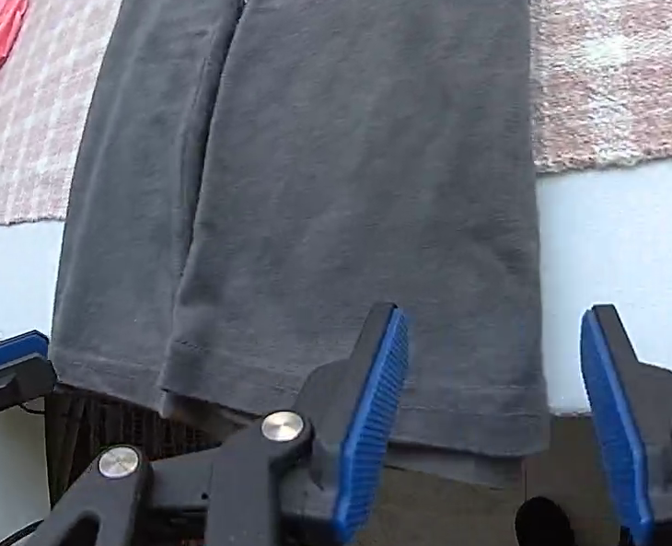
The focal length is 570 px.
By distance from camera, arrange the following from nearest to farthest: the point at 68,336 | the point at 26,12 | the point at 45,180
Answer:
the point at 68,336 < the point at 45,180 < the point at 26,12

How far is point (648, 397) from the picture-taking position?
7.7 centimetres

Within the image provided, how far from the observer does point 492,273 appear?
0.500 feet

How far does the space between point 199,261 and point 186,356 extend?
0.04 meters

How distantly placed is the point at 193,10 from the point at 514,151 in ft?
0.61

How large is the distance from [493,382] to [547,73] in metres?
0.09

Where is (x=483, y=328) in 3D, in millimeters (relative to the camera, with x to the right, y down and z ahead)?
(40, 16, 151)

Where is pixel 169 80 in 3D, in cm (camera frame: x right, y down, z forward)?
(-8.4, -8.7, 25.4)

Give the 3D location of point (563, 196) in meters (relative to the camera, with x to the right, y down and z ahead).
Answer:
(0.064, -0.021, 0.150)

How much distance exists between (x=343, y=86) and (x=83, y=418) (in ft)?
3.13

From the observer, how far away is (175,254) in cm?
23.2

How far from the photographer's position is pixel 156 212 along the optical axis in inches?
9.53

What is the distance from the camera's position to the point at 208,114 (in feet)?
0.77

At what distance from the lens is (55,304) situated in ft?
0.92

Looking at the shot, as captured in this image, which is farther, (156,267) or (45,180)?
(45,180)

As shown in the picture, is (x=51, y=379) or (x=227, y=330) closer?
(x=227, y=330)

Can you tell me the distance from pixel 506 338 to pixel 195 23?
0.683 ft

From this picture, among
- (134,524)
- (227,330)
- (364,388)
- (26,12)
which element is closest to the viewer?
(134,524)

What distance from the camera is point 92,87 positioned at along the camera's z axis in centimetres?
32.0

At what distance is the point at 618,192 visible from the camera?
0.14m

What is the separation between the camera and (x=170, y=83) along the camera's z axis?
253 mm

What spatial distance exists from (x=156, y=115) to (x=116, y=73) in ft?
0.21
